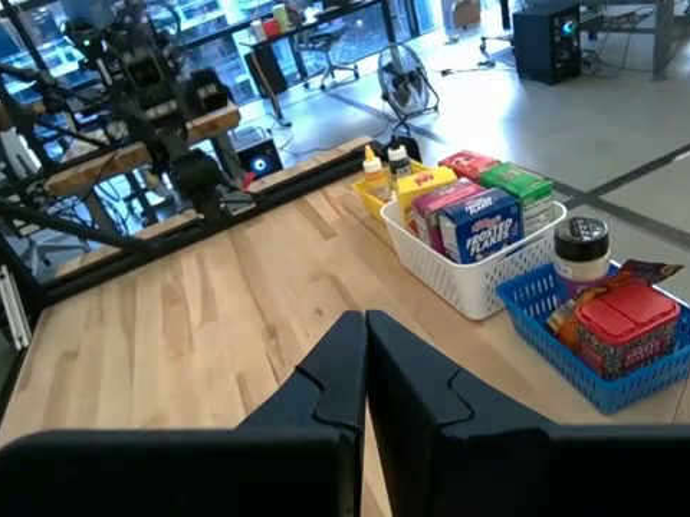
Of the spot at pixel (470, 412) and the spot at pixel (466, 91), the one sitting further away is the spot at pixel (466, 91).
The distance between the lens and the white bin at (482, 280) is 485 mm.
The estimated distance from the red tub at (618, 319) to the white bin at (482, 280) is 138 mm.
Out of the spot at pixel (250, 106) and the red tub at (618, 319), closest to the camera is the red tub at (618, 319).
